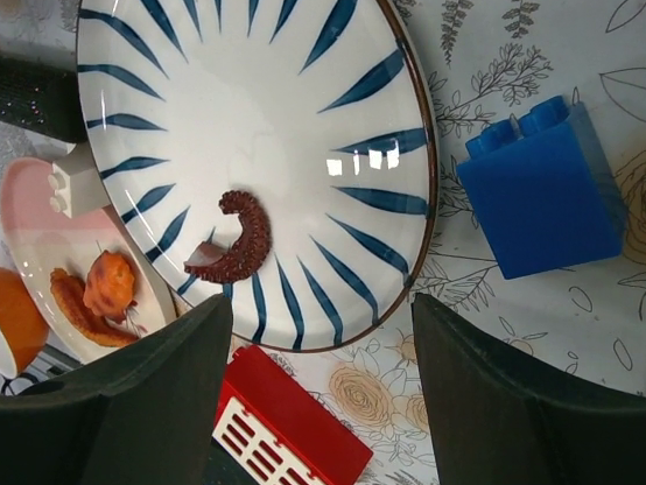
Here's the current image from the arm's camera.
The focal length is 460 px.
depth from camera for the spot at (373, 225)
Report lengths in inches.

Around 7.3 inches.

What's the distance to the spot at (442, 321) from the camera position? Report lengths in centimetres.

Around 11.6 centimetres.

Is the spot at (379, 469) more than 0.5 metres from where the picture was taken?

No.

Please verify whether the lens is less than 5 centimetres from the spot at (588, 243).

No.

